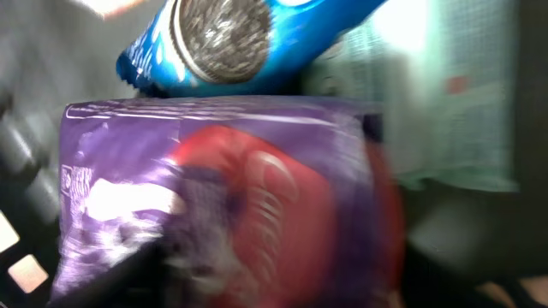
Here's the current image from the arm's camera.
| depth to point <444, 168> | 99 millimetres |
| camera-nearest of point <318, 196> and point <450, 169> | point <318, 196> |
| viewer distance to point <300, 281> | 67 millimetres |
